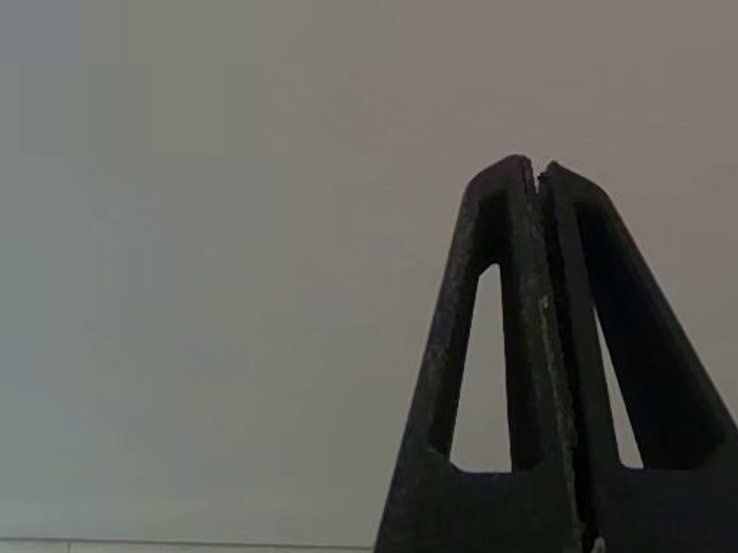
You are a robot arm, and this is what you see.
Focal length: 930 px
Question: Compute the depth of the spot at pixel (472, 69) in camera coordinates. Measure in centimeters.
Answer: approx. 53.0 cm

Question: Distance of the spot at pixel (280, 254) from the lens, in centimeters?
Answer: approx. 65.1 cm

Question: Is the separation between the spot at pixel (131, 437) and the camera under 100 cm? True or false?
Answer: true

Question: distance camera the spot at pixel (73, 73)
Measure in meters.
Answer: approx. 0.568 m

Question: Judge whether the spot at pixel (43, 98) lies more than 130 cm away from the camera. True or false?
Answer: false

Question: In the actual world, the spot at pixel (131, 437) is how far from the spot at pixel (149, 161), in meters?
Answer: approx. 0.309 m

